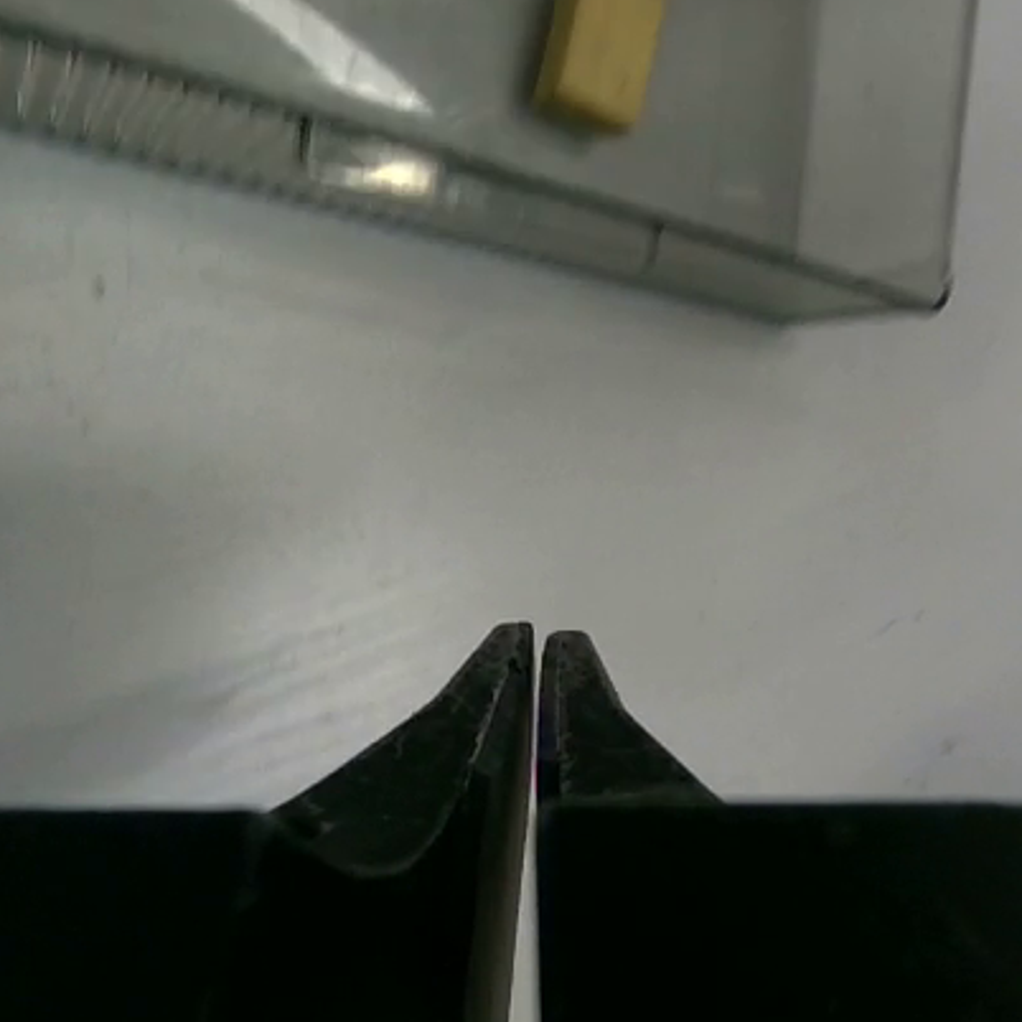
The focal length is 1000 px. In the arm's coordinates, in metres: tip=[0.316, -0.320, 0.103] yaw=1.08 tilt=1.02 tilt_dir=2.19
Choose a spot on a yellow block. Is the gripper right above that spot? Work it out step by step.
Yellow block: pixel (608, 6)
Spot straight below the gripper: (339, 613)
Gap right in the image ≈ 0.050 m
Gap up in the image ≈ 0.131 m
Image right, in the arm's axes = (cos(yaw), sin(yaw)) = (cos(1.08), sin(1.08)) = (0.471, 0.882)
Image up, in the arm's axes = (-sin(yaw), cos(yaw)) = (-0.882, 0.471)
Move = gap right × image right + gap up × image up = 0.050 × (0.471, 0.882) + 0.131 × (-0.882, 0.471) = (-0.092, 0.106) m
New position = tip + move = (0.316, -0.320) + (-0.092, 0.106) = (0.224, -0.214) m
Length of the move = √((-0.092)² + 0.106²) = 0.140 m
Lined up (within 0.02 m)? 0.140 ≥ 0.02, so no
